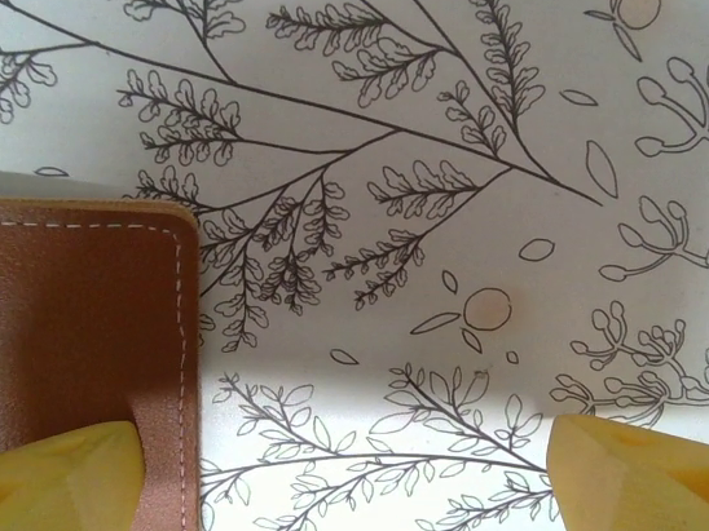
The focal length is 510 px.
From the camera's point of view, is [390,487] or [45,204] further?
[390,487]

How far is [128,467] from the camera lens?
0.09 meters

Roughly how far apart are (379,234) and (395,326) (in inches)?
0.70

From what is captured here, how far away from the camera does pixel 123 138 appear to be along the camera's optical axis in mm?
77

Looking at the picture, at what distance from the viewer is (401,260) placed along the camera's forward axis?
0.291ft

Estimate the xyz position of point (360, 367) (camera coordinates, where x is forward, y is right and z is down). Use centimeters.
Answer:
(9.5, 0.1, 1.9)

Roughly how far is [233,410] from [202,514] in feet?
0.09

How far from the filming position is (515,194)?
8.7 cm

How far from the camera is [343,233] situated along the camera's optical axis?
8.6 cm

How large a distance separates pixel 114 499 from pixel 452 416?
62 mm

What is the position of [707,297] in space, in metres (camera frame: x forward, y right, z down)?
(0.097, 0.067, 0.006)

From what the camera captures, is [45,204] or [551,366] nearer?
[45,204]

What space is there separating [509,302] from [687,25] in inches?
2.10

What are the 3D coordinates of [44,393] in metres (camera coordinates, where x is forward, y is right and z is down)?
(0.088, -0.055, 0.023)

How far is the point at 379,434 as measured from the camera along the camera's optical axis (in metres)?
0.10

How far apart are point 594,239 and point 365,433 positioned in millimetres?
56

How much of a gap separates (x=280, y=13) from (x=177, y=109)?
0.02 metres

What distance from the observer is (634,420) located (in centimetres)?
10.6

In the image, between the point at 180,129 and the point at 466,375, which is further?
the point at 466,375

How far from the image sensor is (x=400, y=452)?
10.3 centimetres

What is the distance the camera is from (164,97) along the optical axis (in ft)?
0.25
